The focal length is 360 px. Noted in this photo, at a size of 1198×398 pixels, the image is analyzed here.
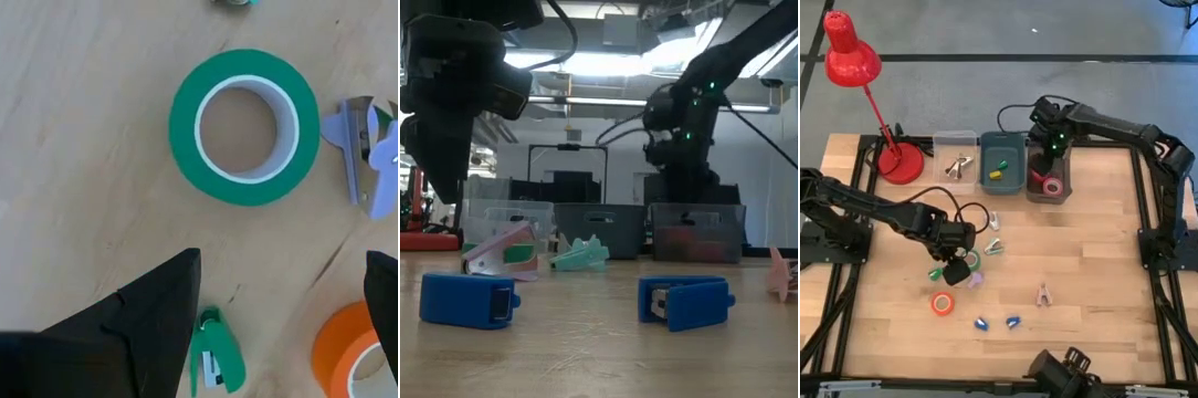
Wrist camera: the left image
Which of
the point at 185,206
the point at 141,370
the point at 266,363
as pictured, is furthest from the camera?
the point at 266,363

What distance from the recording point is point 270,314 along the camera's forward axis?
18.0 centimetres

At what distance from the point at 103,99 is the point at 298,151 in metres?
0.083

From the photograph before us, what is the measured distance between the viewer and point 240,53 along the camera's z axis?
135 millimetres

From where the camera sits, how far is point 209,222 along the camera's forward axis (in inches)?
6.60

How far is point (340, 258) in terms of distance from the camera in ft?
0.586

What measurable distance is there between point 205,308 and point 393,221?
108 mm

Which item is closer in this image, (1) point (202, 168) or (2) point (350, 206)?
(1) point (202, 168)

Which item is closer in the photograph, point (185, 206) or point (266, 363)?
point (185, 206)

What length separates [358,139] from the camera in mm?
153

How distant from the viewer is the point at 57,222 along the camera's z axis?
6.33 inches

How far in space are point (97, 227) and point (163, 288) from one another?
0.092 metres

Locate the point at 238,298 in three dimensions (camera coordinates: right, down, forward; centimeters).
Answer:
(2.0, 4.9, 17.6)

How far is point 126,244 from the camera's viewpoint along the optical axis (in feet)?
0.544

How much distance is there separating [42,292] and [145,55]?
111 mm

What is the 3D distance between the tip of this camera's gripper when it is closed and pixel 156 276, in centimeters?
4.0

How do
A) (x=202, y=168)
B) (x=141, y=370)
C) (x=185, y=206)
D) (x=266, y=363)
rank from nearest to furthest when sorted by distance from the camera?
(x=141, y=370)
(x=202, y=168)
(x=185, y=206)
(x=266, y=363)

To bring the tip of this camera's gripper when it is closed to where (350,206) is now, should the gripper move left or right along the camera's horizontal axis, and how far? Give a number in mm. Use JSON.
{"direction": "right", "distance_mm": 52}

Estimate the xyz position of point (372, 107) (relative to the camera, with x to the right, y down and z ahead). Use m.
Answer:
(0.071, -0.038, 0.140)

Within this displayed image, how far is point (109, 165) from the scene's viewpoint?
159 millimetres

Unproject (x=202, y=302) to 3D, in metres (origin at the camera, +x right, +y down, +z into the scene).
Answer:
(0.002, 0.050, 0.175)

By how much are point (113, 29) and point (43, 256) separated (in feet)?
0.326

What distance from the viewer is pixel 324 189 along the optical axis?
0.560 ft

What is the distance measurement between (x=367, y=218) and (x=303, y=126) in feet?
0.228

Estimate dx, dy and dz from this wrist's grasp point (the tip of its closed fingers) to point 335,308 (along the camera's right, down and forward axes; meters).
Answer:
(0.049, 0.039, 0.077)

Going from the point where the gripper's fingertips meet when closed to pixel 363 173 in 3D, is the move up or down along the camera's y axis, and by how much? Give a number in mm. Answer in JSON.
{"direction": "up", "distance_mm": 32}

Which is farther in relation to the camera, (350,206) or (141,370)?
(350,206)
